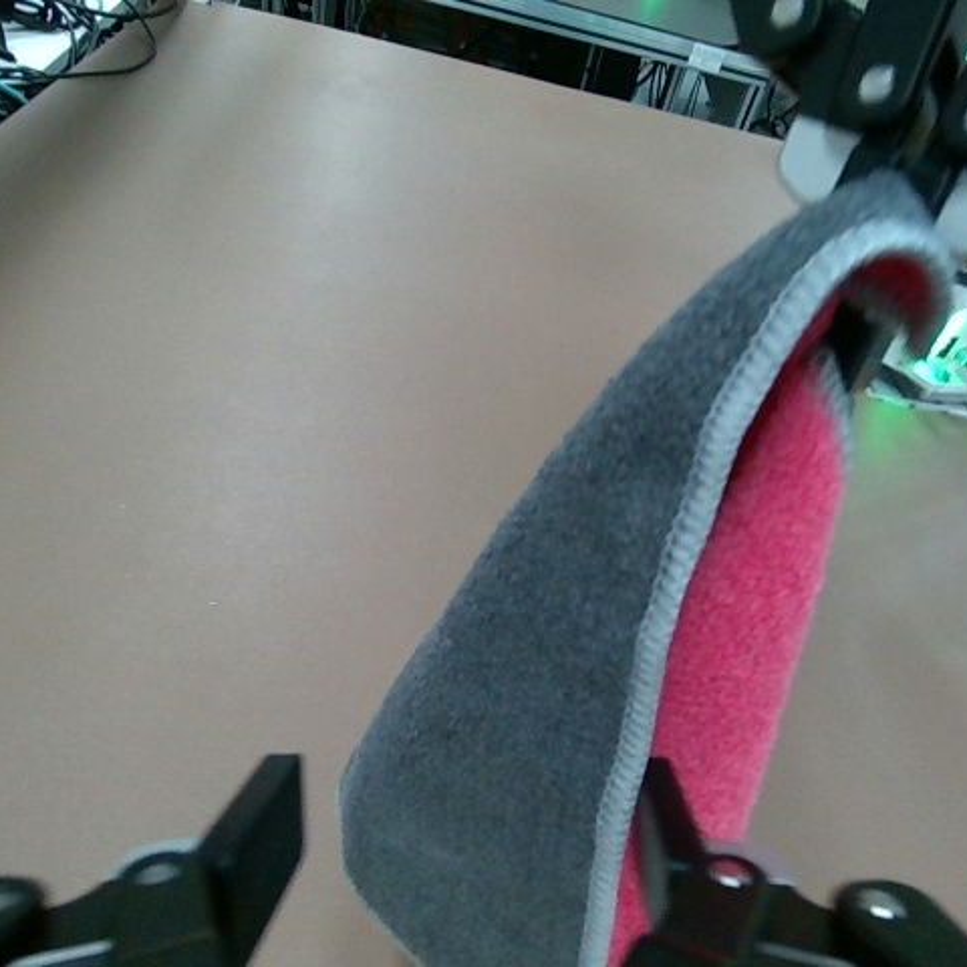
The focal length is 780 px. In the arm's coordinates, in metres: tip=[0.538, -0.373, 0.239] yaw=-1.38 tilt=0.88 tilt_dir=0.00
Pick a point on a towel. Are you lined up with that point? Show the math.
Towel: at (573, 665)
Spot straight below the gripper: (455, 821)
Error right in the image ≈ 0.014 m
Error up in the image ≈ 0.010 m
Image right, in the arm's axes = (cos(yaw), sin(yaw)) = (cos(-1.38), sin(-1.38)) = (0.190, -0.982)
Image up, in the arm's axes = (-sin(yaw), cos(yaw)) = (0.982, 0.190)
Move = error right * image right + error up * image up = 0.014 * (0.190, -0.982) + 0.010 * (0.982, 0.190) = (0.012, -0.012) m
New position = tip + move = (0.538, -0.373) + (0.012, -0.012) = (0.550, -0.385) m
Length of the move = sqrt(0.012^2 + (-0.012)^2) = 0.017 m
Lined up (within 0.02 m)? 0.017 < 0.02, so yes
